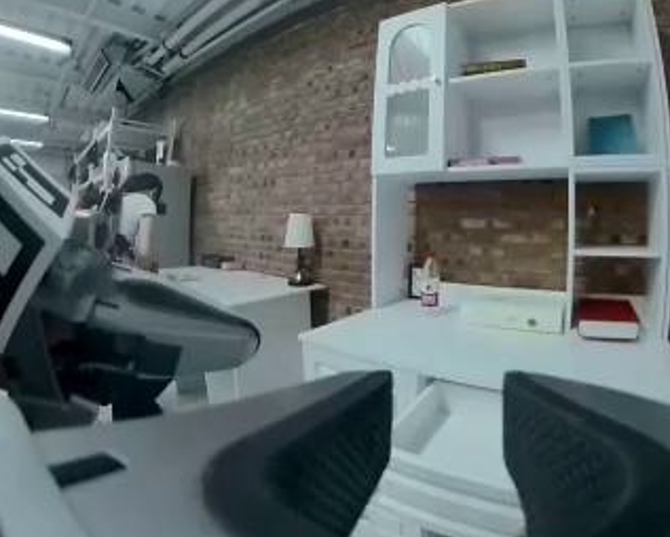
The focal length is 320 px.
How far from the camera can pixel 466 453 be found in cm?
56.8

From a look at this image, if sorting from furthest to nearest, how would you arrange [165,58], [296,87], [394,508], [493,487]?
[165,58] → [296,87] → [394,508] → [493,487]

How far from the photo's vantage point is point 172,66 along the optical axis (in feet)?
9.206

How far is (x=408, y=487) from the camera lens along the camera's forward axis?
46.4cm

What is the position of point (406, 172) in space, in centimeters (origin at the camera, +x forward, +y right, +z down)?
(106.5, 24.2, -33.7)

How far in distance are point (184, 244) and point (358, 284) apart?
1.861m

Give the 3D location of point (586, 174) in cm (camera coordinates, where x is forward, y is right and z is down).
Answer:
(69.3, 71.1, -25.9)

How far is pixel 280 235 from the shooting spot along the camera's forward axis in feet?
6.873

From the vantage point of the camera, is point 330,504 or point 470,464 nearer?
point 330,504

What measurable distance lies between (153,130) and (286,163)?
2089 mm

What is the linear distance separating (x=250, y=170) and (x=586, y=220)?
2.121 meters

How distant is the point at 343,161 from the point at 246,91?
1.250 m

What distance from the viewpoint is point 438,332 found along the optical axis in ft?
3.044

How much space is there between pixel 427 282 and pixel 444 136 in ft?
1.681

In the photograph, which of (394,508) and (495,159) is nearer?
(394,508)

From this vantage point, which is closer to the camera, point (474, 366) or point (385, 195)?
point (474, 366)

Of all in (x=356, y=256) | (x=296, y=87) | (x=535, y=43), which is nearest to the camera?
(x=535, y=43)

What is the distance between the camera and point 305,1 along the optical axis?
1.825 metres

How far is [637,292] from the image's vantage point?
0.818 m

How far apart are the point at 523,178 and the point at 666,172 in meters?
0.530

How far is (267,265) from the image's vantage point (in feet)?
7.251

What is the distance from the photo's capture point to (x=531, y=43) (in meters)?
0.888

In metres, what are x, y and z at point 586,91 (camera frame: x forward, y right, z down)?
(0.768, 0.855, -0.619)
